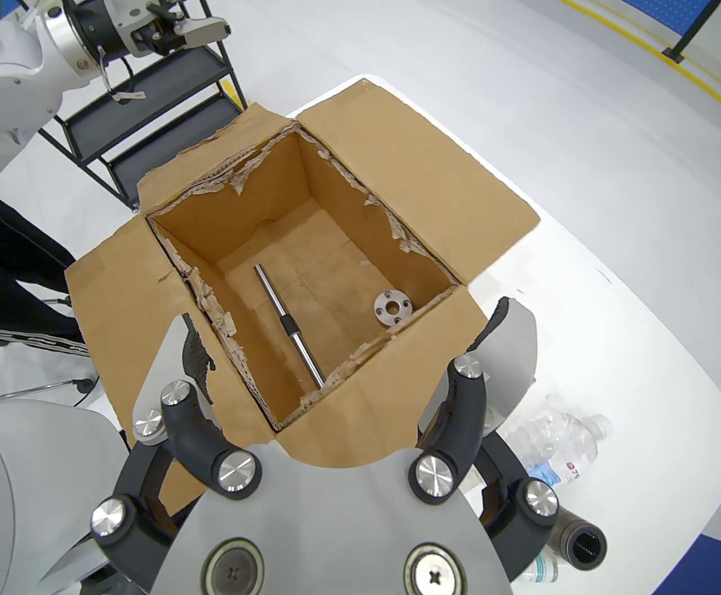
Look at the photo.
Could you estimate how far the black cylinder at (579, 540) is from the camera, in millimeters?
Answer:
270 mm.
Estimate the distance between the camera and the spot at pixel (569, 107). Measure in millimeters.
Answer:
1359 mm.
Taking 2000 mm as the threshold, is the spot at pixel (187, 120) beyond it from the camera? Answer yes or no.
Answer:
No.
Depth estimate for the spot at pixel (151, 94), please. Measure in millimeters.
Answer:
1117 mm.
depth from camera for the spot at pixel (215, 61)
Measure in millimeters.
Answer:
1180 mm.
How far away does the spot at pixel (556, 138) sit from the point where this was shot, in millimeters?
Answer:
1309 mm.
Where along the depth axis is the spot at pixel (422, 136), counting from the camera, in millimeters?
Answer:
323 mm.
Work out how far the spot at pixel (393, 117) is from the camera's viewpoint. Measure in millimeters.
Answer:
337 mm.
